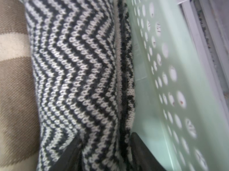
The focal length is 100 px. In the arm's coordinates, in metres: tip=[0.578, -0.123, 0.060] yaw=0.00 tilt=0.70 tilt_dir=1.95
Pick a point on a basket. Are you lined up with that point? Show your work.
Basket: at (179, 103)
Where the gripper would land if lowered vertically: (108, 138)
Error right in the picture ≈ 0.056 m
Error up in the picture ≈ 0.033 m
Picture right, in the arm's axes = (cos(yaw), sin(yaw)) = (cos(0.00), sin(0.00)) = (1.000, 0.000)
Picture up, in the arm's axes = (-sin(yaw), cos(yaw)) = (0.000, 1.000)
Move = error right × picture right + error up × picture up = 0.056 × (1.000, 0.000) + 0.033 × (0.000, 1.000) = (0.056, 0.033) m
Goal = tip + move = (0.578, -0.123) + (0.056, 0.033) = (0.634, -0.090) m
Length of the move = √(0.056² + 0.033²) = 0.065 m
Lined up (within 0.02 m)? 0.065 ≥ 0.02, so no
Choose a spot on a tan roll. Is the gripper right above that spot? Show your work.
Tan roll: at (11, 96)
Where the gripper would land if lowered vertically: (108, 138)
Error right in the picture ≈ -0.113 m
Error up in the picture ≈ 0.039 m
Picture right, in the arm's axes = (cos(yaw), sin(yaw)) = (cos(0.00), sin(0.00)) = (1.000, 0.000)
Picture up, in the arm's axes = (-sin(yaw), cos(yaw)) = (0.000, 1.000)
Move = error right × picture right + error up × picture up = -0.113 × (1.000, 0.000) + 0.039 × (0.000, 1.000) = (-0.113, 0.039) m
Goal = tip + move = (0.578, -0.123) + (-0.113, 0.039) = (0.465, -0.084) m
Length of the move = √((-0.113)² + 0.039²) = 0.120 m
Lined up (within 0.02 m)? 0.120 ≥ 0.02, so no
